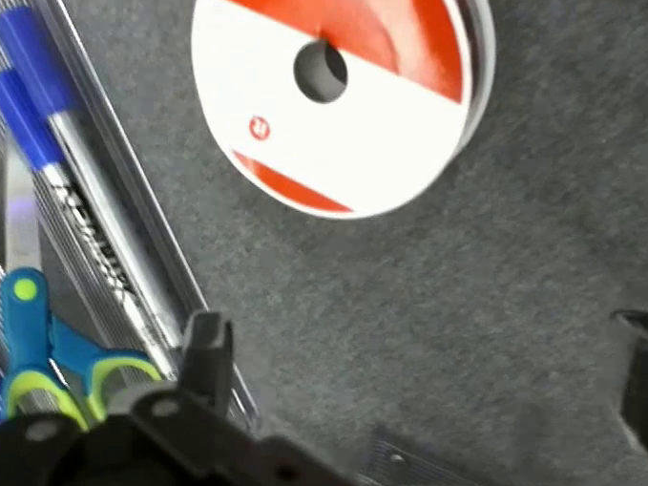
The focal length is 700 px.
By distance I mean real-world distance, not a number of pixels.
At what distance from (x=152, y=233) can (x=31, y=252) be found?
0.196ft

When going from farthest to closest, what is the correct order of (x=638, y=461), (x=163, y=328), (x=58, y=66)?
(x=163, y=328)
(x=58, y=66)
(x=638, y=461)

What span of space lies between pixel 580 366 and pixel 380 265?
0.273 ft

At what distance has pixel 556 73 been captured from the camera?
0.223m

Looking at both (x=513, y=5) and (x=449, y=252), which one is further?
(x=449, y=252)

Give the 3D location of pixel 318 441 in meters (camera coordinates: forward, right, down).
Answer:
(0.345, -0.003, 0.099)

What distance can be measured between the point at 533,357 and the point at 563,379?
13mm

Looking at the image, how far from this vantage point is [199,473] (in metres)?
0.093

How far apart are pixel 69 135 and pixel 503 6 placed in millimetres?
186

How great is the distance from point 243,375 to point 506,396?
0.133 meters

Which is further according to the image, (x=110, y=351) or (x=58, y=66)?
(x=110, y=351)

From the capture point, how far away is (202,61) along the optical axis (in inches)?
9.73

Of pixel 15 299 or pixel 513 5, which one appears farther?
pixel 15 299

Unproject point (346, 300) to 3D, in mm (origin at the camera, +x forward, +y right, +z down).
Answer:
(300, 10, 25)

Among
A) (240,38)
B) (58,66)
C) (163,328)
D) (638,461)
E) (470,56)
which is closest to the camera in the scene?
(470,56)

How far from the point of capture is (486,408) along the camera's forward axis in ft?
0.944

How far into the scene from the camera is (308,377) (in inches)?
12.97

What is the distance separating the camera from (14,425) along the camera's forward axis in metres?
0.103

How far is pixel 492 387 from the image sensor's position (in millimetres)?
282

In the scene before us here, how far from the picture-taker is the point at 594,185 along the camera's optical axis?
232 millimetres

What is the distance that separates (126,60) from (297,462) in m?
0.247

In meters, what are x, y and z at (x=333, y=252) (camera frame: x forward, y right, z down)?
(0.292, 0.004, 0.004)

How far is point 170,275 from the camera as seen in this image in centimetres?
33.4
